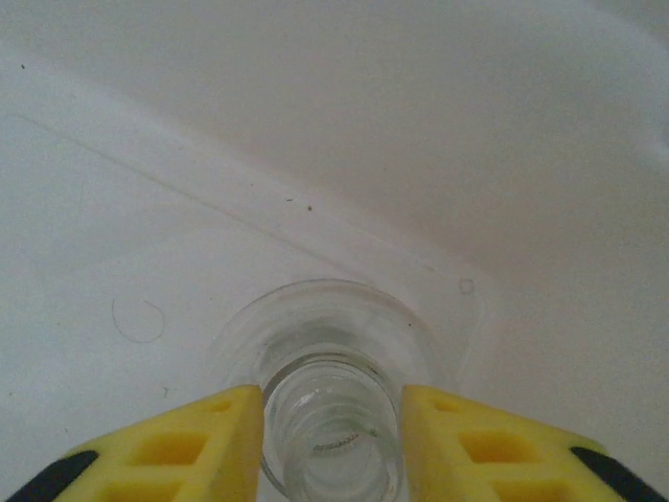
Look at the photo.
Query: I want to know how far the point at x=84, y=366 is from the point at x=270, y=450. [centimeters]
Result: roughly 9.9 centimeters
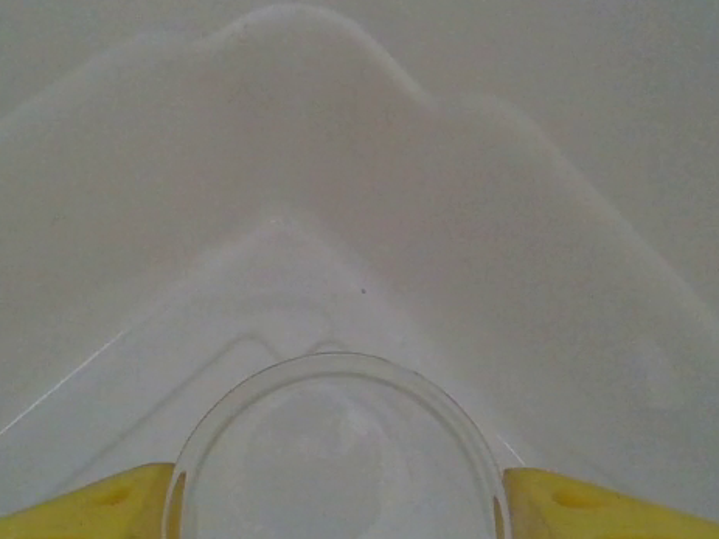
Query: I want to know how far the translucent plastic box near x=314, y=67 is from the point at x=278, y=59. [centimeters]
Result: roughly 0.8 centimeters
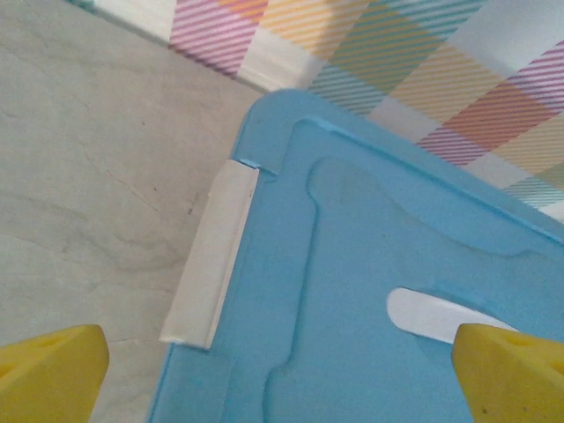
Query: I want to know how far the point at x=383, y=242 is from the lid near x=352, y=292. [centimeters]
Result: roughly 3.9 centimeters
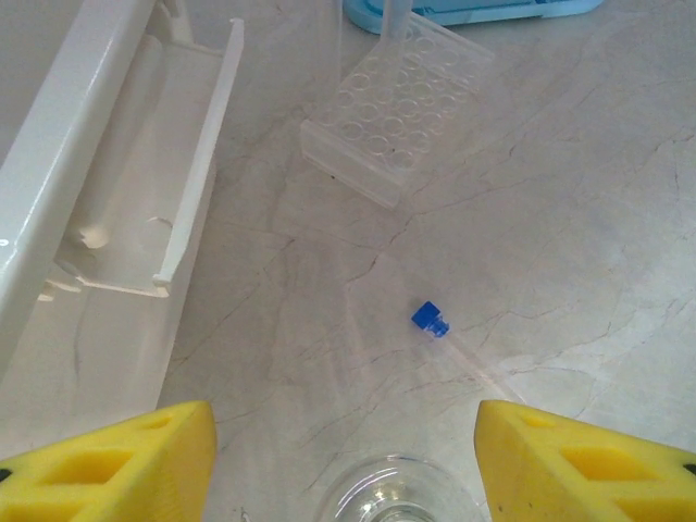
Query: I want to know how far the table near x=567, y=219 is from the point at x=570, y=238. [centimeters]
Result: roughly 1.5 centimeters
